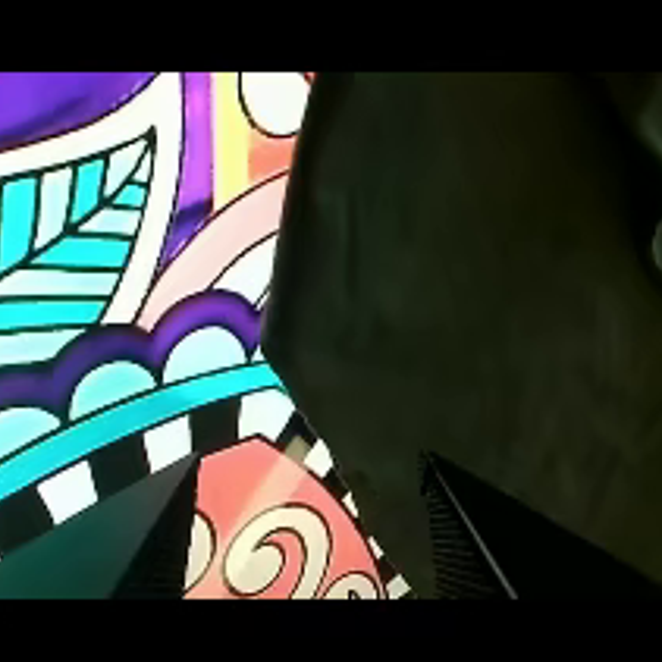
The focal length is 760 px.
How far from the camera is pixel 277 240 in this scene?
0.737 ft

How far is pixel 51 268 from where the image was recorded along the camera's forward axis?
0.616 ft

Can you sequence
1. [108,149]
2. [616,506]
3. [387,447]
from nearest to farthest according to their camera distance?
[108,149] → [387,447] → [616,506]

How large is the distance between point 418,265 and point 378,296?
0.75 inches

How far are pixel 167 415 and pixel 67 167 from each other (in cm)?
7.6

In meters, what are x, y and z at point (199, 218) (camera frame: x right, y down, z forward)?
(-0.037, -0.031, 0.209)

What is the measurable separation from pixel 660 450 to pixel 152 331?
11.52 inches

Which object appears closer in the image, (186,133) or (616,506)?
(186,133)

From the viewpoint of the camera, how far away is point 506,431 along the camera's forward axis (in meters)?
0.308

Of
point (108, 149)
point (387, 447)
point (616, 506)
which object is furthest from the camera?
point (616, 506)

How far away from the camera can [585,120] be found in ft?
0.936

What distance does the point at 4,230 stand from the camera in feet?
0.586

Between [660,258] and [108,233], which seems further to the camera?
[660,258]

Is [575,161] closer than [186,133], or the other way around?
[186,133]

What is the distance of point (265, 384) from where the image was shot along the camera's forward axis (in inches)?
9.35

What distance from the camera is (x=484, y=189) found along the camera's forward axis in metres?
0.264

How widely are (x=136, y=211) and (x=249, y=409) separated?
0.240 ft

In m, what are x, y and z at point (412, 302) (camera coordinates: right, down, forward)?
(0.028, -0.010, 0.258)

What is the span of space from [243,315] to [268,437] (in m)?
0.044

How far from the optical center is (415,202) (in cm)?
24.6

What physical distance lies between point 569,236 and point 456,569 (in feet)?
0.693

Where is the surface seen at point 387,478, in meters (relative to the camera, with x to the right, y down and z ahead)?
(0.020, 0.054, 0.273)

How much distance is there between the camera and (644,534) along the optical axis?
408 mm
